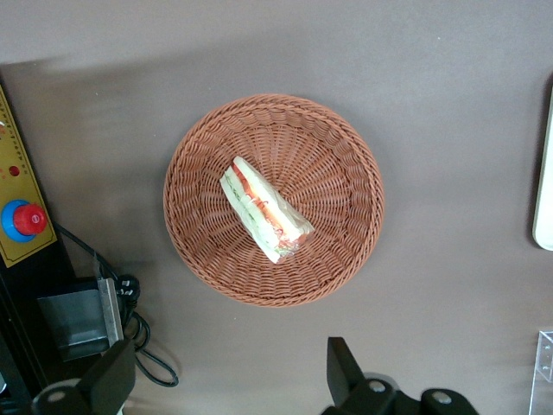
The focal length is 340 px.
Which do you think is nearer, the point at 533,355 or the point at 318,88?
the point at 318,88

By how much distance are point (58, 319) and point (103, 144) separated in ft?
0.864

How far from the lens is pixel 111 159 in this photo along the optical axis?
48.7cm

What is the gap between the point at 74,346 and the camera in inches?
19.94

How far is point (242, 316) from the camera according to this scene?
1.818 feet

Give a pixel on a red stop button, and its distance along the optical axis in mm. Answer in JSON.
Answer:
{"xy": [28, 219], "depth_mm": 445}

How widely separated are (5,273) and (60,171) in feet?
0.528

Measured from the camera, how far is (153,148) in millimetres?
480

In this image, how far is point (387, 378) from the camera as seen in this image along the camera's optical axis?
57.4cm

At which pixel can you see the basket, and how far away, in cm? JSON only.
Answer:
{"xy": [346, 250], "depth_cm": 47.5}

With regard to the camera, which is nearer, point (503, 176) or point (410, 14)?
point (410, 14)

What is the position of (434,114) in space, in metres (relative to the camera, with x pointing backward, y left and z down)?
(-0.450, -0.210, -0.131)

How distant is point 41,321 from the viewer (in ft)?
1.519

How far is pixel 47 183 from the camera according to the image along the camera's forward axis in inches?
19.77

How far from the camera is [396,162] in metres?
0.471

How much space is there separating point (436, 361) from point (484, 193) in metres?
0.294

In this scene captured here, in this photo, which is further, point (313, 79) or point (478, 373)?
point (478, 373)

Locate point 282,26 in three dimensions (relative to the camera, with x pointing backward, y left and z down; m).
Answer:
(-0.428, -0.005, -0.238)

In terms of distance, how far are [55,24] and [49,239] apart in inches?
11.69
